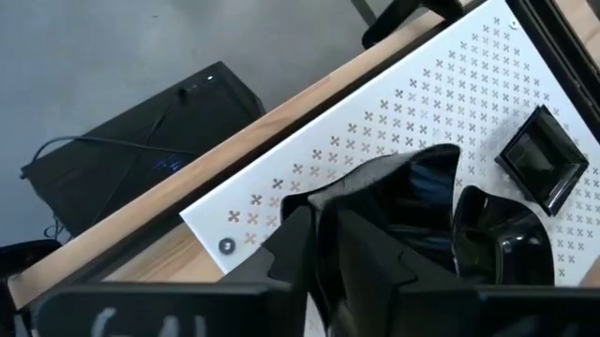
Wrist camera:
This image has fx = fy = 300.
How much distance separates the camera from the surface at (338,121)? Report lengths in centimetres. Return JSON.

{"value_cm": 19.1}

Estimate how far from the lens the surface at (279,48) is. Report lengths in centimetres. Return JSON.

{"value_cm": 127.4}

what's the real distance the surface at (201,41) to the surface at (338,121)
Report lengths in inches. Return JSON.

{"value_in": 46.7}

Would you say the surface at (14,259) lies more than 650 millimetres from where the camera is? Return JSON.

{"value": false}

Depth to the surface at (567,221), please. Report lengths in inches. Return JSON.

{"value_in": 9.4}

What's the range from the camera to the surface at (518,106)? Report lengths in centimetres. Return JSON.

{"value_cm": 24.1}

